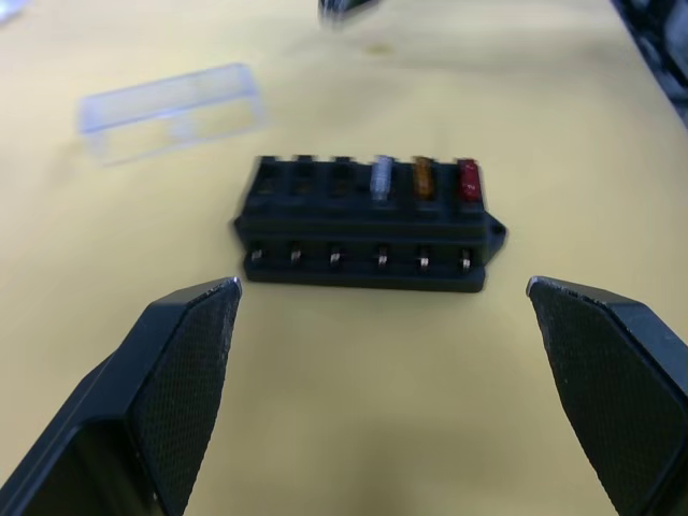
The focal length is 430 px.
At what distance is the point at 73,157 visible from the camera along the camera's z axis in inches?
9.36

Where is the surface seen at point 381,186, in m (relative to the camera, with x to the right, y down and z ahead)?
(0.014, -0.026, 0.158)

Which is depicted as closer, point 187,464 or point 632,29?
point 187,464

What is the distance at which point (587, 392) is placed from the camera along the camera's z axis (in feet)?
0.26

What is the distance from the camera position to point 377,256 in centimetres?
16.0

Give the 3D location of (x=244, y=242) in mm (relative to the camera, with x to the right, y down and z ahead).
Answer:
(-40, -6, 166)

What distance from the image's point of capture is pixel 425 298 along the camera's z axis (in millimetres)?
164

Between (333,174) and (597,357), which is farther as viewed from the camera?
(333,174)

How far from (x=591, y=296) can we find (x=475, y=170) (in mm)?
92

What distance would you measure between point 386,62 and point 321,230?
0.17m

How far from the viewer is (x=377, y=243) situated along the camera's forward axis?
0.16 metres

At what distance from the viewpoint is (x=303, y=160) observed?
0.17 meters

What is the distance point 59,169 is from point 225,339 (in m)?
0.20

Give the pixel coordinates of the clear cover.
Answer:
(173, 99)

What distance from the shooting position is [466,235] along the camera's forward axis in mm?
151

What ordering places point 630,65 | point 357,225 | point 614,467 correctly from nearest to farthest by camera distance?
1. point 614,467
2. point 357,225
3. point 630,65

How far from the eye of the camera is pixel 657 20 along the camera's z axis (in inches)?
10.69
